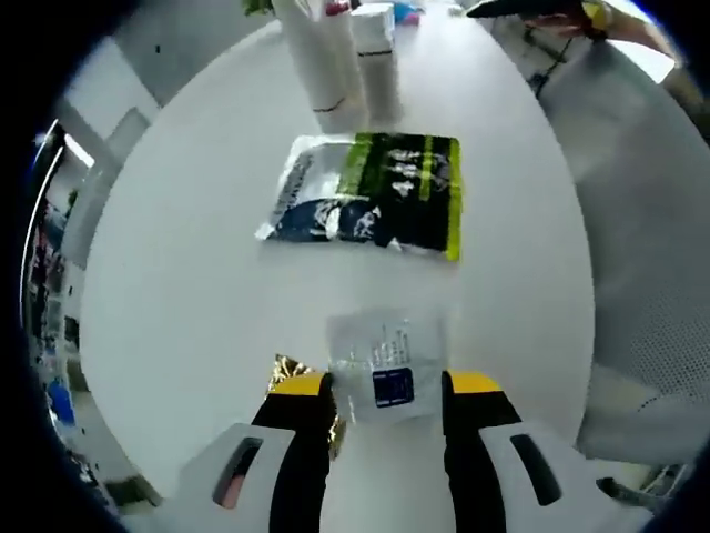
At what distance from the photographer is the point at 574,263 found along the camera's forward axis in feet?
0.468

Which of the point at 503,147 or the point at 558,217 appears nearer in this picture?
the point at 558,217

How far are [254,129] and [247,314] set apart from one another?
232 mm

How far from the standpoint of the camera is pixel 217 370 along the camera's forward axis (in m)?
0.152

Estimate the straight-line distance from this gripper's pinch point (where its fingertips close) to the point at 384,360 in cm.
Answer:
1.1

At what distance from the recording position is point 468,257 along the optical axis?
0.154 metres

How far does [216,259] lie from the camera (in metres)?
0.179

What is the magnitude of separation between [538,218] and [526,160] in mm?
65

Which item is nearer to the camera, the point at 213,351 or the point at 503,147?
the point at 213,351

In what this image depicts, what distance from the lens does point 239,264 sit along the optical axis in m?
0.174

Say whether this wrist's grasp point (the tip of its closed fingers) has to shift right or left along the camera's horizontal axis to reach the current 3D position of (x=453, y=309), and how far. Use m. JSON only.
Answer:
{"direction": "right", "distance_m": 0.051}

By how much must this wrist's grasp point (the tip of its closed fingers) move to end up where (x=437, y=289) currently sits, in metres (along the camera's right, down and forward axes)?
(0.042, -0.040, 0.027)

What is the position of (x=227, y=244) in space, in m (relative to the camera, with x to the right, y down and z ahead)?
(-0.136, -0.026, 0.182)

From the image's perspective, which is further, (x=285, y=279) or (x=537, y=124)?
(x=537, y=124)

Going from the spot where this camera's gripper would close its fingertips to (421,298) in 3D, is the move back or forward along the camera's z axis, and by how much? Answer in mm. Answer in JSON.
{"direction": "forward", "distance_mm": 26}

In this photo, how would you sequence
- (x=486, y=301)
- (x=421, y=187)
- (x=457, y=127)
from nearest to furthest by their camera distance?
(x=486, y=301) < (x=421, y=187) < (x=457, y=127)

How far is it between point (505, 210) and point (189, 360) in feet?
1.009

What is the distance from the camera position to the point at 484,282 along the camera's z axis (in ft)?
0.487

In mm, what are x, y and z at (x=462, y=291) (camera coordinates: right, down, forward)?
(56, 12, 149)

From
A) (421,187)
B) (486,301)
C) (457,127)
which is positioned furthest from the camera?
(457,127)

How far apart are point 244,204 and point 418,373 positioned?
0.204 metres

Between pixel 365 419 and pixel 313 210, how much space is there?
0.150m

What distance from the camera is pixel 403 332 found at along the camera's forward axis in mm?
123

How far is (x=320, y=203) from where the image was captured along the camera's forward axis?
17.4cm

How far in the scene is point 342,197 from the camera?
173mm

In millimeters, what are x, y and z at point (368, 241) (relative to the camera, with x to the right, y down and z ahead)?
(-6, -22, 163)
